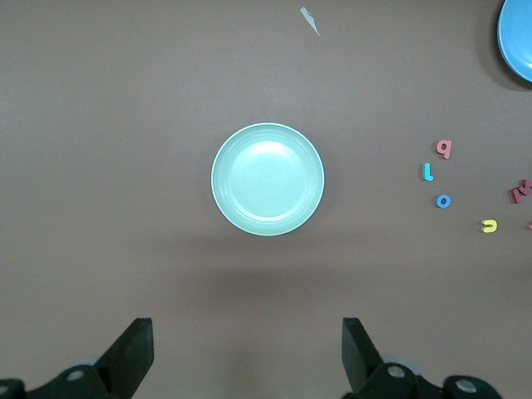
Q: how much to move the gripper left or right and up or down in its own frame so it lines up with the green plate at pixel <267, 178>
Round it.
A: Right 1 centimetre and up 7 centimetres.
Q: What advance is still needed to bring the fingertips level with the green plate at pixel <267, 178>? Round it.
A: 42 centimetres.
